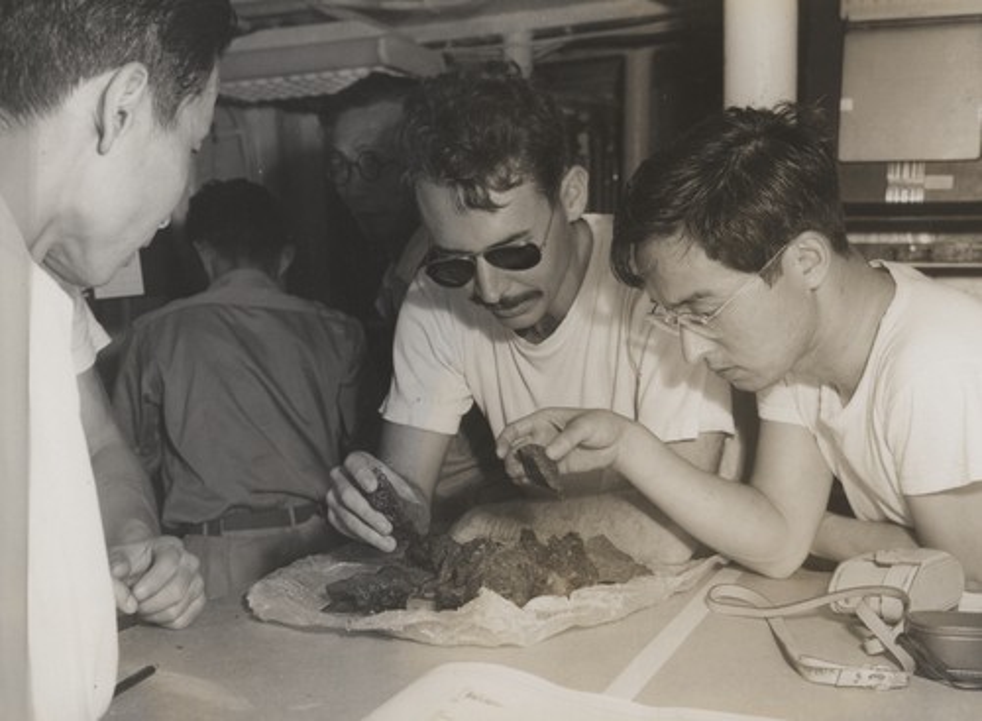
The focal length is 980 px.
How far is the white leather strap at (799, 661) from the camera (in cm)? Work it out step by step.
Edge pixels: (706, 602), (909, 606)
Real size ≈ 23.5 cm
Size in pixels = √((909 − 706)² + (606 − 602)²) = 203 px
Depth = focal length × real size ÷ size in pixels = 980 × 23.5 ÷ 203 = 113.4 cm
